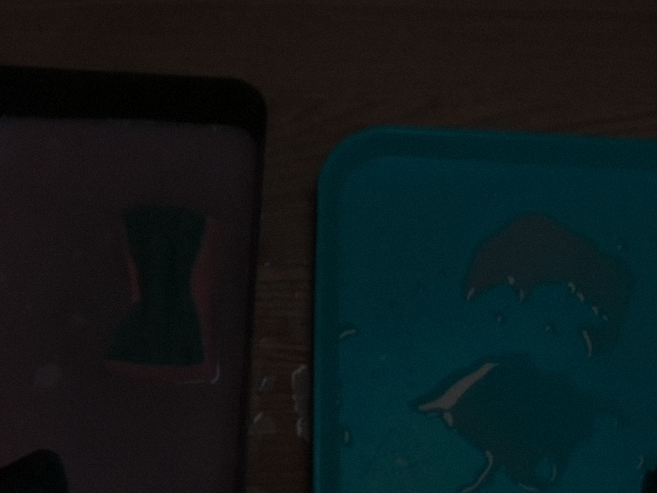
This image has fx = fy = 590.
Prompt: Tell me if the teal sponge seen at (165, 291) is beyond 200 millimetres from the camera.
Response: Yes

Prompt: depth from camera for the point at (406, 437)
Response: 309 millimetres

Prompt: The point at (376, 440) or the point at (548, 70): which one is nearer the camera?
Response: The point at (376, 440)

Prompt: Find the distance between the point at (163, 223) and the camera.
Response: 320 millimetres

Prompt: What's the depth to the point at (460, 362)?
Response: 329 millimetres

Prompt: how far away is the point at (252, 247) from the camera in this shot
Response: 348 millimetres

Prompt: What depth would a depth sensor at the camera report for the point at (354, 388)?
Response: 320 millimetres

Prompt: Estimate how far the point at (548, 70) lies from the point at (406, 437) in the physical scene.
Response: 288 millimetres

